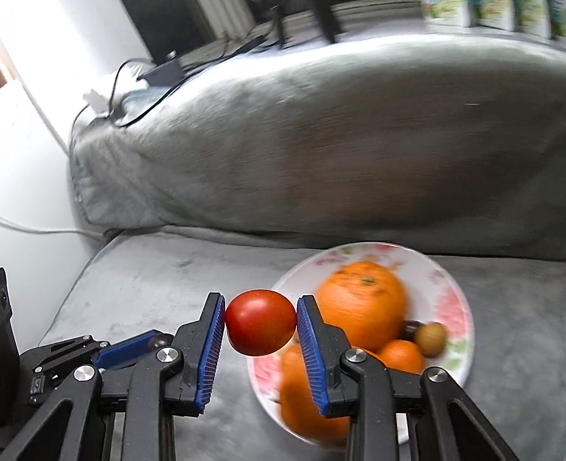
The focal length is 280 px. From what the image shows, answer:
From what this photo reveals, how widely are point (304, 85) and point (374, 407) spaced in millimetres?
193

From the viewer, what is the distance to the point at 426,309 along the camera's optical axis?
20.4 centimetres

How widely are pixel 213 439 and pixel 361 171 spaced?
260 millimetres

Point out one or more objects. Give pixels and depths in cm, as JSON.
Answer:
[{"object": "tomato", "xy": [261, 328], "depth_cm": 11.8}]

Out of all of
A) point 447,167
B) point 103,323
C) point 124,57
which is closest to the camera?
point 447,167

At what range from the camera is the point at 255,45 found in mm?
330

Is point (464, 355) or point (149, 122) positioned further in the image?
point (149, 122)

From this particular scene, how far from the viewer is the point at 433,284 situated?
20.6 centimetres

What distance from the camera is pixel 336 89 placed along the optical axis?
0.173 metres

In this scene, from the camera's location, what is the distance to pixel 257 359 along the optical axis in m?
0.210

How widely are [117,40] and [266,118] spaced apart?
543mm

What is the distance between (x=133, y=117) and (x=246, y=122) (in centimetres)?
16.5

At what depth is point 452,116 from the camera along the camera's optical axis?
0.503 feet

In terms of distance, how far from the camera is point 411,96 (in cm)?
15.6

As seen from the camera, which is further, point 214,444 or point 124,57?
point 124,57

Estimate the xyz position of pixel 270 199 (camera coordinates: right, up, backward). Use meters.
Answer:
(-0.012, 0.030, -0.266)

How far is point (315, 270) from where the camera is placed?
0.258 metres

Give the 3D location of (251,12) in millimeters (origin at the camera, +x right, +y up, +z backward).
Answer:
(-95, 796, -782)
